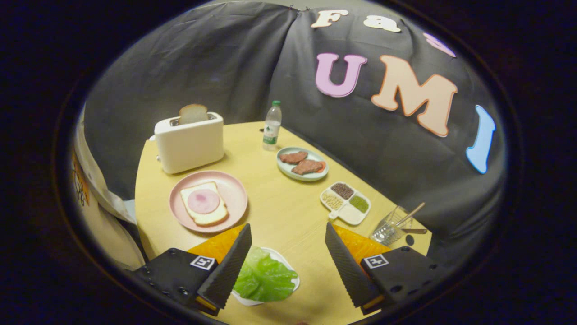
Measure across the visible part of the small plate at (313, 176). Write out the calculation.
True span ≈ 19.9 cm
Edges: (276, 159), (328, 169)
Apparent span = √((328 − 276)² + (169 − 159)²) = 53 px
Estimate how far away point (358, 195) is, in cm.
45.4
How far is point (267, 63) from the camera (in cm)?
71.6
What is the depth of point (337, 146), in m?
0.684
